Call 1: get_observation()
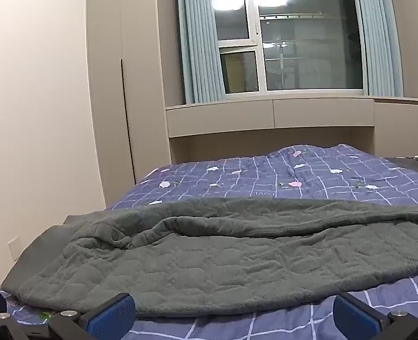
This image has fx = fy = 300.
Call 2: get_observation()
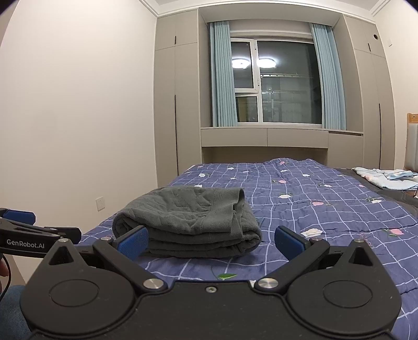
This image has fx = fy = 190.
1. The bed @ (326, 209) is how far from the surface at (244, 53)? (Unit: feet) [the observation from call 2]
Roughly 8.6ft.
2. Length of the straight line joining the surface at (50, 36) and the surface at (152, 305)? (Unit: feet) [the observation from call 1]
Roughly 6.1ft.
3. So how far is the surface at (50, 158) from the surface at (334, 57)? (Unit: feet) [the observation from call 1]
Roughly 8.0ft.
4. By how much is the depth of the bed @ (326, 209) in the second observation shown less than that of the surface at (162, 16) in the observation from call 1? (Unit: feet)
4.9ft.
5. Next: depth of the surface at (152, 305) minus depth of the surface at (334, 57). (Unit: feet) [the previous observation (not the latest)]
Roughly -7.2ft.
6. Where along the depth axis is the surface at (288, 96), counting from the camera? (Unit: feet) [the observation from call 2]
Roughly 8.0ft.
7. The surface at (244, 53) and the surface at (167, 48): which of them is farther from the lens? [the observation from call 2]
The surface at (244, 53).
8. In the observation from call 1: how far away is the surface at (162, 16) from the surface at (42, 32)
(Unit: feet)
Roughly 2.8ft.
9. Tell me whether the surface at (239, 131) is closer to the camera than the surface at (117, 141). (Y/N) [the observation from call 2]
N.
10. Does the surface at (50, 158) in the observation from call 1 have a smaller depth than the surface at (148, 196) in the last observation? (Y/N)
N.
